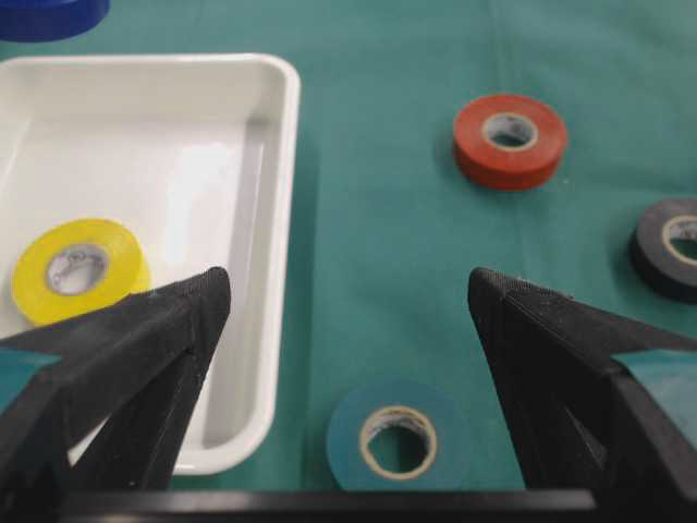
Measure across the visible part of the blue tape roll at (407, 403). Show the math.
Physical size ≈ 7.0 cm
Edges: (328, 434), (468, 434)
Size in the image = 468 - 328 = 140 px
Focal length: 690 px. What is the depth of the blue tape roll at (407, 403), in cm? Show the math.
Distance = focal length × physical size / size in the image = 690 × 7.0 / 140 = 34.5 cm
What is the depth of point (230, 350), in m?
0.394
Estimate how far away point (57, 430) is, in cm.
9.2
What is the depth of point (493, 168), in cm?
45.0
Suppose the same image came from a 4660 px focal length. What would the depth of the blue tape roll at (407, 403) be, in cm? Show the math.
Distance = focal length × physical size / size in the image = 4660 × 7.0 / 140 = 233.0 cm
